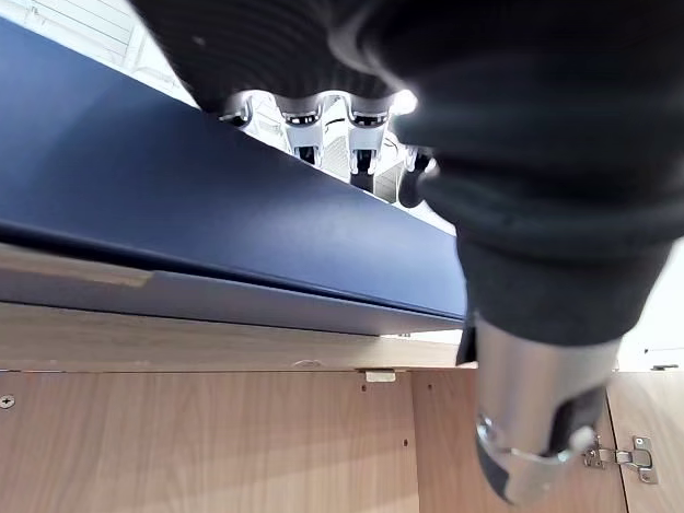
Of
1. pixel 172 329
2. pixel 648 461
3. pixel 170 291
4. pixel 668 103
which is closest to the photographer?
pixel 668 103

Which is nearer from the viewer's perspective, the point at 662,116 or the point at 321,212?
the point at 662,116

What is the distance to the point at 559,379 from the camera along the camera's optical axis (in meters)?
0.054

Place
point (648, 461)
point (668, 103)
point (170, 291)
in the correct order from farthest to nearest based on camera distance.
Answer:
point (648, 461) > point (170, 291) > point (668, 103)

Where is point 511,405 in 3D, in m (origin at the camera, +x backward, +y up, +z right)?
(-0.061, -0.028, 0.032)

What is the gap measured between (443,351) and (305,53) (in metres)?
0.185

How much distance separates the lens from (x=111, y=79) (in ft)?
0.226

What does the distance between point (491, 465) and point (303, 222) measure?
9.9 centimetres

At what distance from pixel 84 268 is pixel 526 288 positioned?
0.082m

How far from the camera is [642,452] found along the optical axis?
1.398ft

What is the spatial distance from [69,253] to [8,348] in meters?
0.058

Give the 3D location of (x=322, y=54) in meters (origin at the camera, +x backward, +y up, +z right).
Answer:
(-0.063, 0.037, -0.004)

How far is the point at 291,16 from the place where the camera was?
0.053m

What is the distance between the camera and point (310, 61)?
0.210 feet

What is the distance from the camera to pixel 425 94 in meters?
0.051

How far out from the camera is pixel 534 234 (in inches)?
1.83

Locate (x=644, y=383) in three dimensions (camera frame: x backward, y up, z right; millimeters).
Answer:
(-448, -177, 421)

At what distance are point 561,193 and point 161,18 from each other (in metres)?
0.064

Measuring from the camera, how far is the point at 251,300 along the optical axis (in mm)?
90

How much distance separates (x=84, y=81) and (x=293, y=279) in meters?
0.058

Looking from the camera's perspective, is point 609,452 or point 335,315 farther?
point 609,452

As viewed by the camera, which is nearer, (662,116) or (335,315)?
(662,116)

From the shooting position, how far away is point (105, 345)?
101mm
